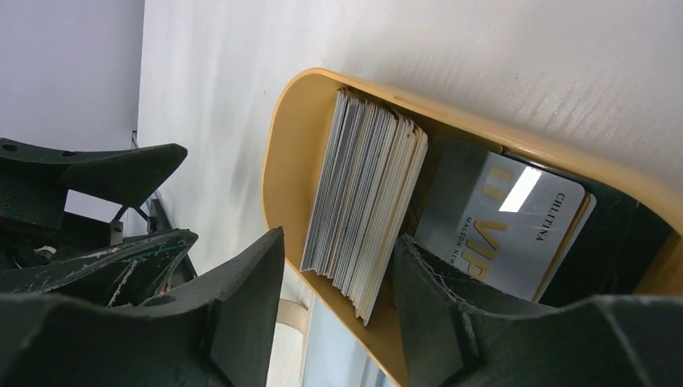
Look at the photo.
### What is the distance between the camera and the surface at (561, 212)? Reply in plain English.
I'd say 11.3 cm.

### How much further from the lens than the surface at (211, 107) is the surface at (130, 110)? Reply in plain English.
By about 29.4 cm.

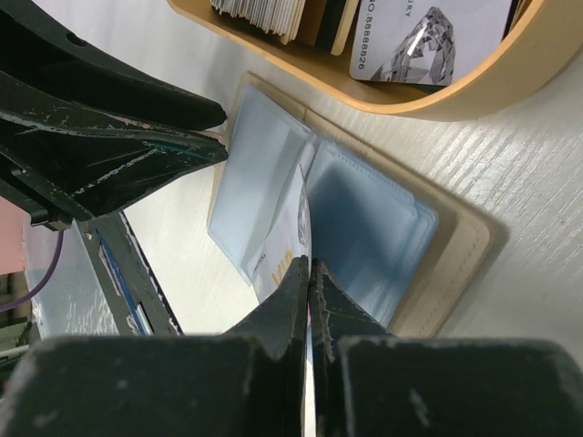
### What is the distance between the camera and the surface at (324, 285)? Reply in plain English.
I'd say 11.0 cm.

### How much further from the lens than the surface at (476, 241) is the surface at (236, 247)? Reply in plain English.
By about 10.1 cm.

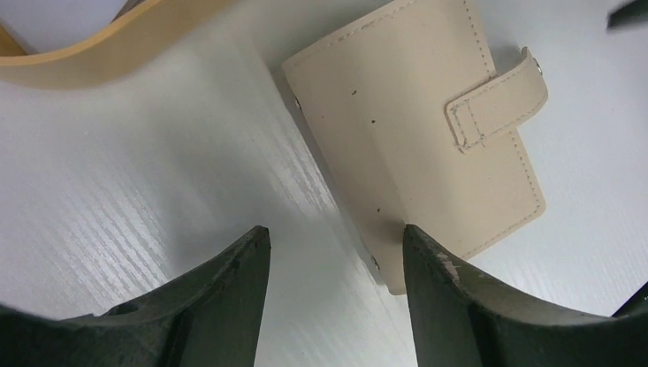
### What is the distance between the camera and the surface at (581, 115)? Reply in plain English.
I'd say 19.6 cm.

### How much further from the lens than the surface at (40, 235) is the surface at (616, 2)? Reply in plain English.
By about 6.6 cm.

